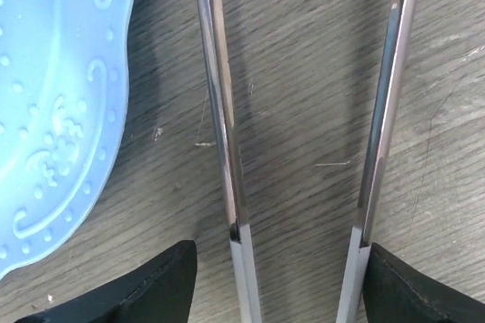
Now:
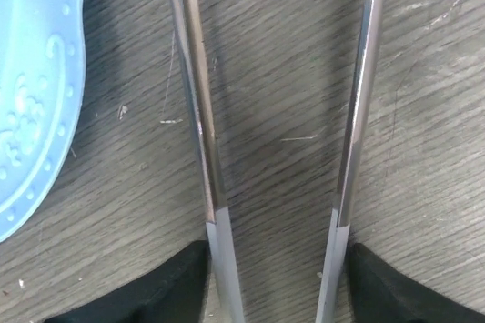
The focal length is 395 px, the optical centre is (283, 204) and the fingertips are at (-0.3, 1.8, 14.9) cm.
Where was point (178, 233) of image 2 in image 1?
[209, 253]
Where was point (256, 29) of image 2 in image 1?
[294, 56]
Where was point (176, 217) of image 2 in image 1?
[208, 238]
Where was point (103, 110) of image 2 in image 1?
[138, 131]
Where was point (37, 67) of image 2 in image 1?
[77, 90]
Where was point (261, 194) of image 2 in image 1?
[293, 217]
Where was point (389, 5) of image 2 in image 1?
[427, 36]
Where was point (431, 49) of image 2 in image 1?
[467, 80]
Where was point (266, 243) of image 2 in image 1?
[295, 265]
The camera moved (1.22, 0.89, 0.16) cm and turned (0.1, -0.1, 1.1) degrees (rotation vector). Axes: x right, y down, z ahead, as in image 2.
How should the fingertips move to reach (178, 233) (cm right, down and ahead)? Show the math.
In image 1: (209, 253)
Lens distortion: small
Without the rotation = (209, 253) rotated by (-0.1, 0.1, -1.1) degrees = (211, 255)
Parallax in x = 211 - 178 = 33 px
Pixels from centre = 211 - 283 = -72 px
Depth = (focal length * move right - pixels from centre * move ahead) / parallax = (395 * 1.22 - (-72) * 0.16) / 33 = (481.9 - (-11.52)) / 33 = 493.42 / 33 = 15.0 cm
Right of the camera = (x - centre x) * depth / focal length = (178 - 283) * 15.0 / 395 = -4.0 cm
Down from the camera = (y - centre y) * depth / focal length = (233 - 204) * 15.0 / 395 = 1.1 cm
Offset = (right, down, depth) - fingertips = (-4.0, 1.1, 15.0) - (-0.3, 1.8, 14.9) = (-3.7, -0.7, 0.1) cm
Would closing now pinch that exact spot? maybe
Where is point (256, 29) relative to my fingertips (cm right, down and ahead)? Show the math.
In image 1: (294, 56)
Lens distortion: small
Without the rotation = (294, 56) rotated by (-0.1, 0.1, -1.1) degrees = (292, 57)
Parallax in x = 292 - 256 = 36 px
Pixels from centre = 292 - 283 = 9 px
Depth = (focal length * move right - pixels from centre * move ahead) / parallax = (395 * 1.22 - 9 * 0.16) / 36 = (481.9 - 1.44) / 36 = 480.46 / 36 = 13.3 cm
Right of the camera = (x - centre x) * depth / focal length = (256 - 283) * 13.3 / 395 = -0.9 cm
Down from the camera = (y - centre y) * depth / focal length = (29 - 204) * 13.3 / 395 = -5.9 cm
Offset = (right, down, depth) - fingertips = (-0.9, -5.9, 13.3) - (-0.3, 1.8, 14.9) = (-0.6, -7.7, -1.6) cm
Would closing now pinch that exact spot? no
